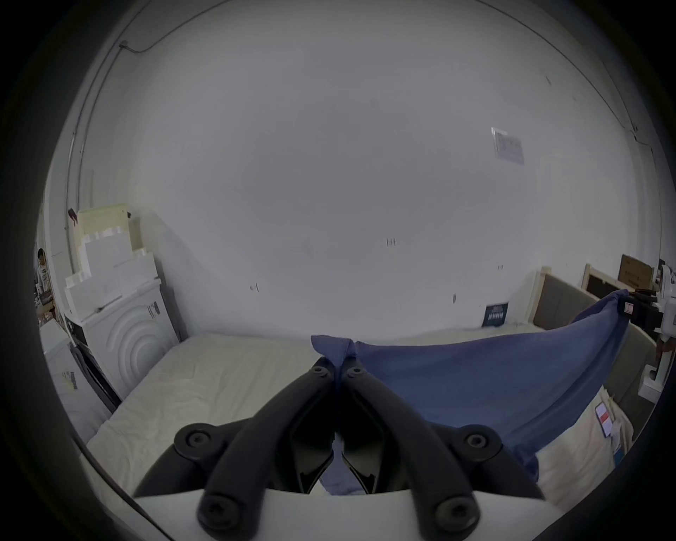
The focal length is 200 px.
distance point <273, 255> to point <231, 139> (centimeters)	60.4
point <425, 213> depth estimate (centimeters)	76.8
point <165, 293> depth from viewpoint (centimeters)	96.0
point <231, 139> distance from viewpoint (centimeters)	71.2
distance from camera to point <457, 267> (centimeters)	82.4
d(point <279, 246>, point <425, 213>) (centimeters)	64.5
